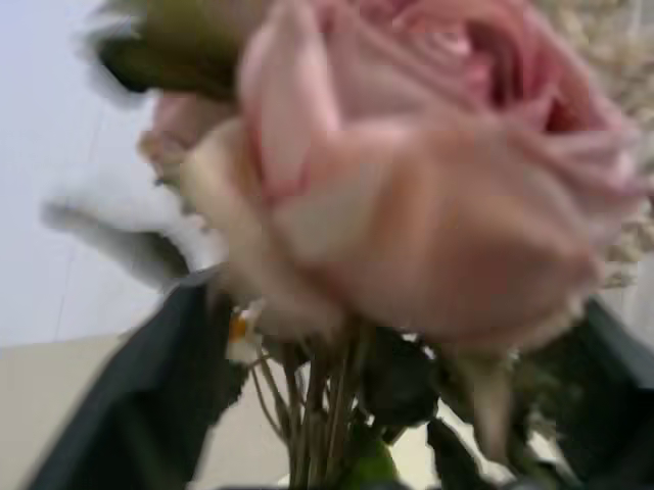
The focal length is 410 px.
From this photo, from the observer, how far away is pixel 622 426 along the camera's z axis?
64 mm

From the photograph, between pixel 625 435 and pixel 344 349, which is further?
pixel 344 349

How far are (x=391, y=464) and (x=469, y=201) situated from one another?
0.217 feet

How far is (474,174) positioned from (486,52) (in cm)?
2.5

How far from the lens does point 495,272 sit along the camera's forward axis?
64mm

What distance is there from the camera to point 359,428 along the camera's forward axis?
9.4 centimetres

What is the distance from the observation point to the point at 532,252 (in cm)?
6.2

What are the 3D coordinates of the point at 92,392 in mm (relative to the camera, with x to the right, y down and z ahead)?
(-37, 23, 62)

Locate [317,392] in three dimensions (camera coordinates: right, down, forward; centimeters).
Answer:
(-0.2, 3.4, 9.4)

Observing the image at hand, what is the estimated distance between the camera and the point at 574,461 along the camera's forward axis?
0.073 metres

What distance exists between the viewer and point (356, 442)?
94 millimetres

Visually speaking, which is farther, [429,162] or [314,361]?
[314,361]

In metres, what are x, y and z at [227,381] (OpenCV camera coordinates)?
(-0.023, 0.031, 0.091)

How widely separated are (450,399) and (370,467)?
25 mm

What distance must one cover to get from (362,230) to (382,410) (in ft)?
0.148

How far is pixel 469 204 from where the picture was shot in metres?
0.063

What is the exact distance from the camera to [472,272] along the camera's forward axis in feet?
0.212

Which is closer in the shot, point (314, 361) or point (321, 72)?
point (321, 72)

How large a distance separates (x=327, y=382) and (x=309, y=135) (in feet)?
0.186

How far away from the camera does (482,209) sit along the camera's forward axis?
0.204 feet

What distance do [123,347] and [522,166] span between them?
0.072 m
